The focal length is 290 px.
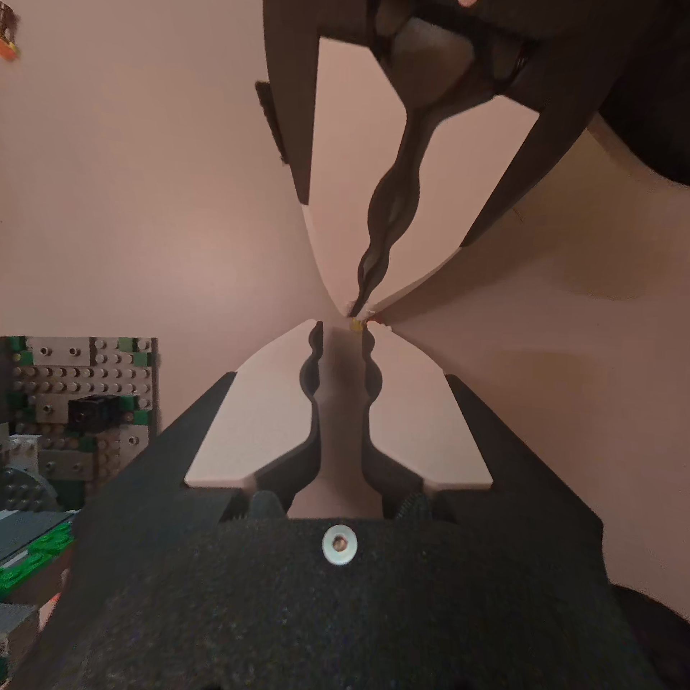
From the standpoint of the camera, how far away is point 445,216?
0.322 feet

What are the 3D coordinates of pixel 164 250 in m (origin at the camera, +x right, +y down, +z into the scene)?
(-0.100, -0.052, 0.160)

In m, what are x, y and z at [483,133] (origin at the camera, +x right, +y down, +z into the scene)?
(0.040, -0.060, 0.083)

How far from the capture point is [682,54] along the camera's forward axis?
0.417 ft

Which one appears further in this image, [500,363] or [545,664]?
[500,363]

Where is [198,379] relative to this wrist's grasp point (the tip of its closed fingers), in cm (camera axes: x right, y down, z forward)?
(-8.1, 2.8, 1.9)

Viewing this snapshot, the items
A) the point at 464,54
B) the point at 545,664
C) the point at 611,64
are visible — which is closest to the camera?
the point at 545,664

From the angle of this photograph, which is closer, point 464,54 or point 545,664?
point 545,664

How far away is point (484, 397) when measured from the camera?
0.156m

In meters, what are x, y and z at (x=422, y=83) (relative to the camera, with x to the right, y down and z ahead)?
(0.040, -0.135, 0.149)

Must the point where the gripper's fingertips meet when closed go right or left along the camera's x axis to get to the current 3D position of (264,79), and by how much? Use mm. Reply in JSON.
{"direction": "left", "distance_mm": 41}

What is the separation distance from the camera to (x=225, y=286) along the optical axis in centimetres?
16.0

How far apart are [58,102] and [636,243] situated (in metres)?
0.316

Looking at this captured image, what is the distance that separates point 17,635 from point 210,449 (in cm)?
11.3

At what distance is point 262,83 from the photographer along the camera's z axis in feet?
0.315

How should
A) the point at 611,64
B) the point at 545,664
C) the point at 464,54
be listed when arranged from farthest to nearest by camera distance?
the point at 464,54, the point at 611,64, the point at 545,664

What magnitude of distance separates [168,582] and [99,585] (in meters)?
0.013

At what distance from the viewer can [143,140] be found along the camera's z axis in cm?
15.7

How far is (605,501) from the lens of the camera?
15.4 centimetres

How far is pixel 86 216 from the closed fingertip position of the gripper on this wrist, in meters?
0.156

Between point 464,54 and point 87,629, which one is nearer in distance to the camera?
point 87,629

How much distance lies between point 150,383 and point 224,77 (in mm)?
169

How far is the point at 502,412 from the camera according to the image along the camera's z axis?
15.5cm

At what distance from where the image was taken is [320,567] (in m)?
0.046

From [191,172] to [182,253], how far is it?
0.143 ft

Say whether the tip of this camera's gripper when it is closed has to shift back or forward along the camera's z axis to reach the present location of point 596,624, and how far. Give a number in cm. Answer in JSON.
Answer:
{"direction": "back", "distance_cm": 9.9}

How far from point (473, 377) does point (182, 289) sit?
0.547 ft
